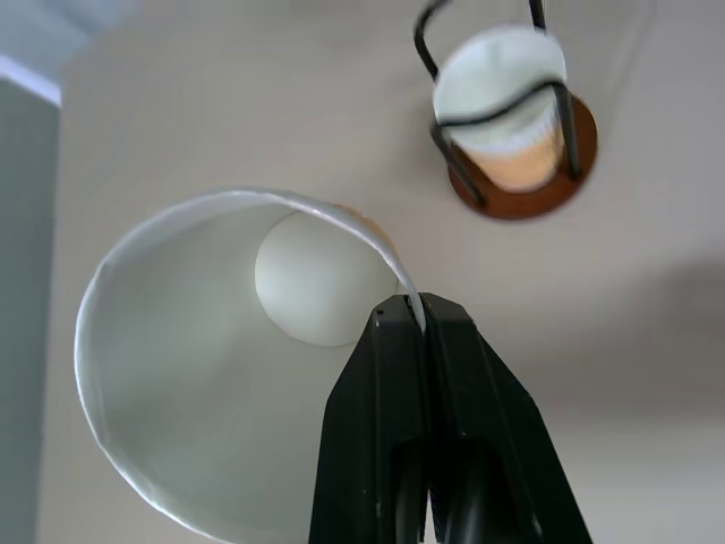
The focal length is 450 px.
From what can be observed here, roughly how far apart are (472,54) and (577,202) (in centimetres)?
11.7

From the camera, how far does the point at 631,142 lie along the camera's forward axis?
277 millimetres

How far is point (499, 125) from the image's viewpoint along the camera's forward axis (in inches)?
8.55

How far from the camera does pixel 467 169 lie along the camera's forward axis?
1.030 ft

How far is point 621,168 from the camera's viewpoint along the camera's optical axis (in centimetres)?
27.8

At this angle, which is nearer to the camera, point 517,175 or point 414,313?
point 414,313

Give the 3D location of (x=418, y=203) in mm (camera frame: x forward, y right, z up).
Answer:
(336, 42, 53)

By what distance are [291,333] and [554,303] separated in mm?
191

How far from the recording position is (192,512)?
8.5cm

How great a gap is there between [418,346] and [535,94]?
0.585 feet

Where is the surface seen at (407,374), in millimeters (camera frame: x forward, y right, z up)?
(67, 7, -15)

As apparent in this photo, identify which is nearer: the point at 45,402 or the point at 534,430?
the point at 534,430

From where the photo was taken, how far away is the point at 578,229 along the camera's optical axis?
0.284m

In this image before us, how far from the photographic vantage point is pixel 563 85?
0.687ft

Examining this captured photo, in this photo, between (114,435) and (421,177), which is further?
(421,177)

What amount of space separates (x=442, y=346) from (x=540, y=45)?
20.9 centimetres

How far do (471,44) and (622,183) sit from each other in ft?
0.422

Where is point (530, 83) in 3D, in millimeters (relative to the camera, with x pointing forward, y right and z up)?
(223, 85, 97)

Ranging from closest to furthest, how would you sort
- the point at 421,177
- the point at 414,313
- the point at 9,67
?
1. the point at 414,313
2. the point at 421,177
3. the point at 9,67

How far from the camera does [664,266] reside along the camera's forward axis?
0.259 metres

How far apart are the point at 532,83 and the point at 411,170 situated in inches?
5.43

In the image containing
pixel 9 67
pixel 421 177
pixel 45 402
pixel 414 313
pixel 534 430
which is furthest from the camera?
pixel 9 67

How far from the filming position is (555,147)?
0.859 ft
